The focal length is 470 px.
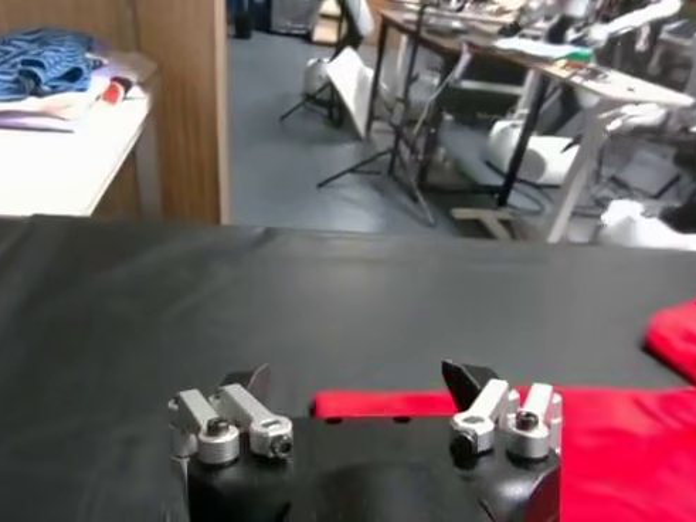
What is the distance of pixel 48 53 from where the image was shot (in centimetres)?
67.6

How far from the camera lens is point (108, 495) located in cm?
25.0

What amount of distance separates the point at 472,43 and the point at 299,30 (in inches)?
165.85

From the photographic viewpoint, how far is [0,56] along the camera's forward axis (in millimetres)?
686

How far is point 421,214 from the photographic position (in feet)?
7.605

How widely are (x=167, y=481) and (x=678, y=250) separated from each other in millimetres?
631

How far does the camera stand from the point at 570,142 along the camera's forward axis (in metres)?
2.734

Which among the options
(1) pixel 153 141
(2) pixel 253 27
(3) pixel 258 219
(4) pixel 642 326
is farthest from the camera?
(2) pixel 253 27

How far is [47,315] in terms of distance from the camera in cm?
34.9

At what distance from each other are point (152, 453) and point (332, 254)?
25.3 cm

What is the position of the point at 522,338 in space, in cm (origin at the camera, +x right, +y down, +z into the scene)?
(15.3, 6.8, 41.1)

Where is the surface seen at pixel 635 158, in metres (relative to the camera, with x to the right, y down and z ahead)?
(2.111, -0.753, 3.439)

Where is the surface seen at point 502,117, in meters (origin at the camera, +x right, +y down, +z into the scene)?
(1.284, -1.196, 3.900)

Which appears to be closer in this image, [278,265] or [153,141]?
[278,265]

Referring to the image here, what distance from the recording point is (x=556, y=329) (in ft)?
1.404

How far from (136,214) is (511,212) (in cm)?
194.5

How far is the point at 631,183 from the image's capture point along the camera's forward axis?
306.8 centimetres

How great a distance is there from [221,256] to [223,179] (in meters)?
0.514

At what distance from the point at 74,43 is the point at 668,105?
1.609m

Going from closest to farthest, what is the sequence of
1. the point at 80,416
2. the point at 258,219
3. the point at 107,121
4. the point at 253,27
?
the point at 80,416 < the point at 107,121 < the point at 258,219 < the point at 253,27

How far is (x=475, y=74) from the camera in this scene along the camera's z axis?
374.6 centimetres

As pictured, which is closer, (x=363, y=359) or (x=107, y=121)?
(x=363, y=359)

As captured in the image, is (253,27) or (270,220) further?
(253,27)
